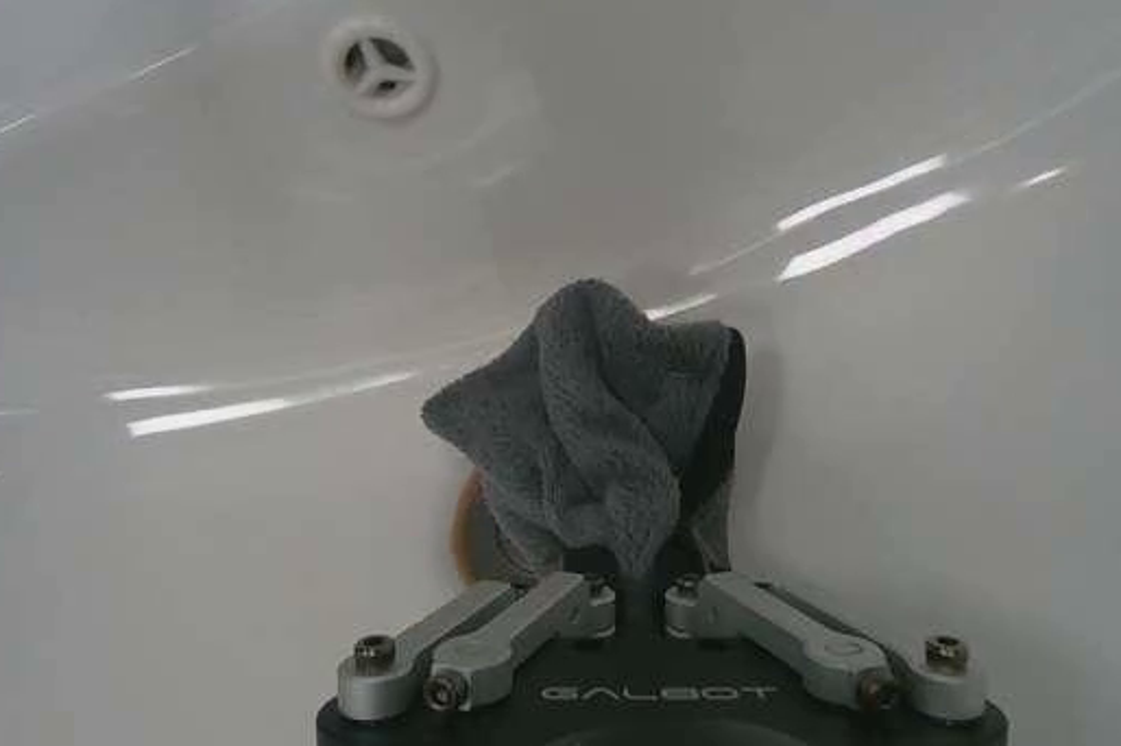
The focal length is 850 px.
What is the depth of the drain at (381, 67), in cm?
21.8
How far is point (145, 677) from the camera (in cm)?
29.1
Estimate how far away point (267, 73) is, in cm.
23.2
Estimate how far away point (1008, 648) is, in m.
0.201
